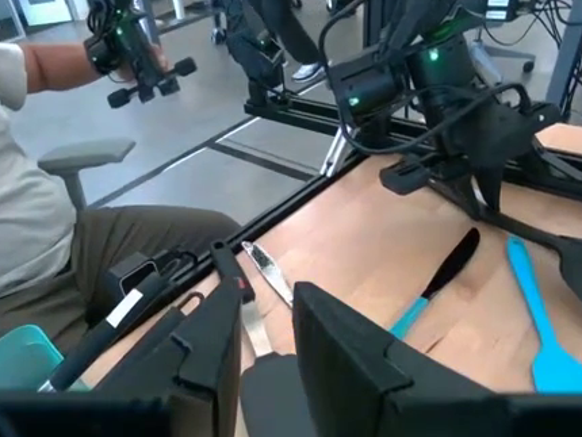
If this image is rotated 90 degrees counterclockwise, would the teal handle near (x=404, y=324) end up above or below the gripper?
Answer: Above
If a pointer moved straight across the picture from left to right, would it pass the thin teal utensil near (x=561, y=375) before the teal handle near (x=404, y=324)?
Answer: No
